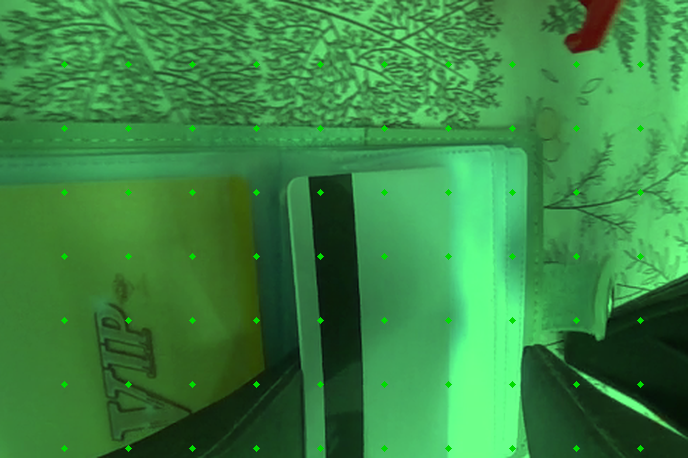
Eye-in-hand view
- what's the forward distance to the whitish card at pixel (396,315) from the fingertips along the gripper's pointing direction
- 0.008 m
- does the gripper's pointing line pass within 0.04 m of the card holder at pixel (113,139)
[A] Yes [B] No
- B
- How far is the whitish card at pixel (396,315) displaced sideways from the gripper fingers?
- left 0.007 m
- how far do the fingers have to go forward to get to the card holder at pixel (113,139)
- 0.018 m
